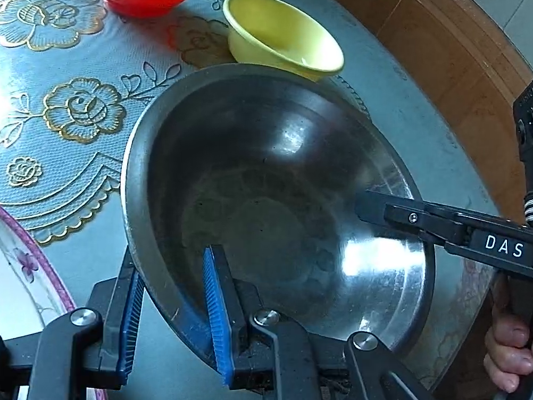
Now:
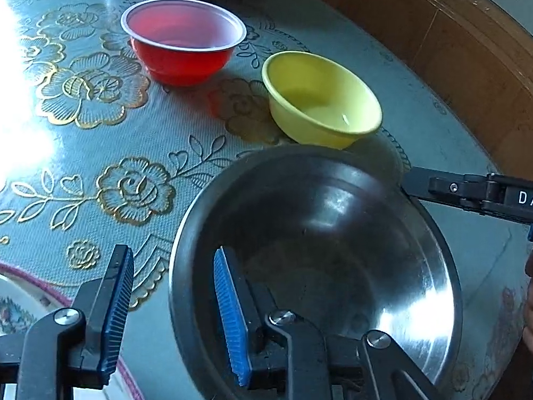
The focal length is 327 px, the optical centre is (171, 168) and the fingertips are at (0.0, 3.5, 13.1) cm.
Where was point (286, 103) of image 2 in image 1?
[246, 34]
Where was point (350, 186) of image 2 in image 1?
[314, 115]
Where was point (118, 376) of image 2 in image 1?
[48, 282]
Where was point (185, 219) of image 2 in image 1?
[134, 135]
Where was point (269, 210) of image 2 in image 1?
[226, 133]
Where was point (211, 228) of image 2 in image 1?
[163, 147]
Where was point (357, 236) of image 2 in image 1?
[320, 170]
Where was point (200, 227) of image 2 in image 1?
[150, 145]
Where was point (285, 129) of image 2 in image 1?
[243, 61]
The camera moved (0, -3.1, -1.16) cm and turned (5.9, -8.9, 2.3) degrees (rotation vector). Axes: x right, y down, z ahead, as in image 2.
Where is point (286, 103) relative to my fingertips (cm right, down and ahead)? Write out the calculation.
Same point in image 1: (246, 34)
Lens distortion: too large to triangulate
Depth ~ 23.9 cm
Right of the camera ~ 8.9 cm
Down from the camera ~ -5.0 cm
Offset = (right, down, depth) - fingertips = (8.9, -5.0, 23.9) - (0.0, 3.5, 13.1) = (8.9, -8.5, 10.8) cm
Would the fingertips close on that exact spot? no
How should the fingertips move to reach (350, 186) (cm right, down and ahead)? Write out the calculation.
Same point in image 1: (314, 115)
Lens distortion: too large to triangulate
Depth ~ 19.1 cm
Right of the camera ~ 11.7 cm
Down from the camera ~ 1.2 cm
Offset = (right, down, depth) - fingertips = (11.7, 1.2, 19.1) - (0.0, 3.5, 13.1) = (11.7, -2.3, 6.0) cm
Would the fingertips close on that exact spot? no
